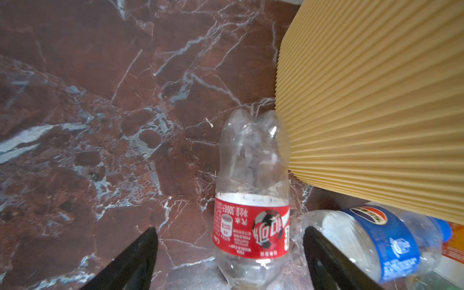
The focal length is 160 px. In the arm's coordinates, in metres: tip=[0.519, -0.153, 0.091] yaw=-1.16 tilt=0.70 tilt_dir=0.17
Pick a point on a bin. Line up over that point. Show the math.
Bin: at (376, 100)
Going straight down, the gripper lands at: (223, 228)
Offset right in the image ≈ 0.065 m
Offset up in the image ≈ 0.066 m
Image right, in the arm's axes = (cos(yaw), sin(yaw)) = (cos(-1.16), sin(-1.16)) = (0.399, -0.917)
Image up, in the arm's axes = (-sin(yaw), cos(yaw)) = (0.917, 0.399)
Move = offset right × image right + offset up × image up = 0.065 × (0.399, -0.917) + 0.066 × (0.917, 0.399) = (0.086, -0.033) m
Target = tip + move = (0.519, -0.153) + (0.086, -0.033) = (0.605, -0.186) m
Distance to move = √(0.086² + (-0.033)²) = 0.092 m
Lined up already (within 0.02 m)? 0.092 ≥ 0.02, so no
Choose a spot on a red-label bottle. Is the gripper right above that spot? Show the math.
Red-label bottle: at (250, 200)
Going straight down, the gripper lands at: (223, 228)
Offset right in the image ≈ 0.017 m
Offset up in the image ≈ 0.018 m
Image right, in the arm's axes = (cos(yaw), sin(yaw)) = (cos(-1.16), sin(-1.16)) = (0.399, -0.917)
Image up, in the arm's axes = (-sin(yaw), cos(yaw)) = (0.917, 0.399)
Move = offset right × image right + offset up × image up = 0.017 × (0.399, -0.917) + 0.018 × (0.917, 0.399) = (0.023, -0.008) m
Target = tip + move = (0.519, -0.153) + (0.023, -0.008) = (0.542, -0.161) m
Distance to move = √(0.023² + (-0.008)²) = 0.024 m
Lined up (within 0.02 m)? 0.024 ≥ 0.02, so no
